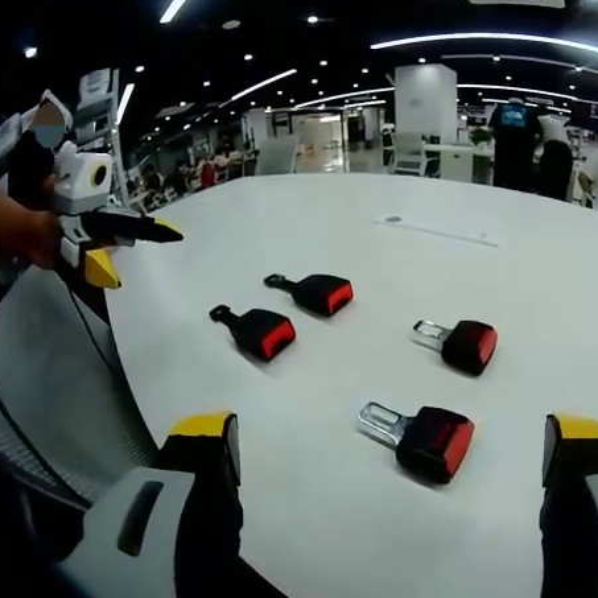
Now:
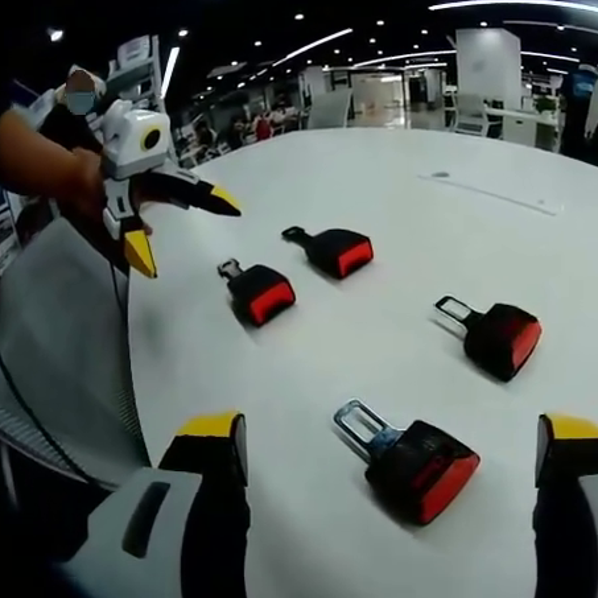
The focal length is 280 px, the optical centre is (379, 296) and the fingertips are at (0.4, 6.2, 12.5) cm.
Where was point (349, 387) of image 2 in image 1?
[360, 395]
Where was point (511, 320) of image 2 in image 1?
[473, 331]
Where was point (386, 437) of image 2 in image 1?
[402, 424]
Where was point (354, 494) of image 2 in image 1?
[385, 471]
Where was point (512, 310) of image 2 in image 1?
[473, 324]
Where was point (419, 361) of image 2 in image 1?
[408, 370]
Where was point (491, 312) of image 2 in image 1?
[458, 327]
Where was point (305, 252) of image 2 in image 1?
[291, 296]
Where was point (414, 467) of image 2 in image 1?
[432, 437]
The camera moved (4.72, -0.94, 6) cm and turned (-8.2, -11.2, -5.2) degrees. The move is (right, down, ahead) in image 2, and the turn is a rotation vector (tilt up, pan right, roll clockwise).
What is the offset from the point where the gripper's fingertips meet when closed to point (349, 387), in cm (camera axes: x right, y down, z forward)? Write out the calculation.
Same point in image 1: (360, 395)
Lens distortion: small
With the camera's turn undone = (360, 395) rotated by (8.2, 11.2, 5.2) degrees = (408, 352)
Shift in x = 408 - 349 = 59 px
Pixels from centre = 408 - 379 = 29 px
Depth = (focal length · move right - pixels from centre · move ahead) / shift = (280 · 4.72 - 29 · 6) / 59 = (1321.6 - 174) / 59 = 1147.6 / 59 = 19.5 cm
Right of the camera ≈ -2.2 cm
Down from the camera ≈ 6.7 cm
From the fingertips = (right, down, depth) - fingertips = (-2.2, 6.7, 19.5) - (0.4, 6.2, 12.5) = (-2.6, 0.5, 7.0) cm
Between the fingers? no
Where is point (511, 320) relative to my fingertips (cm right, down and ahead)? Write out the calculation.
Same point in image 1: (473, 331)
Lens distortion: too large to triangulate
Depth ≈ 19.3 cm
Right of the camera ≈ 9.9 cm
Down from the camera ≈ 1.8 cm
From the fingertips = (right, down, depth) - fingertips = (9.9, 1.8, 19.3) - (0.4, 6.2, 12.5) = (9.5, -4.4, 6.8) cm
Between the fingers? no
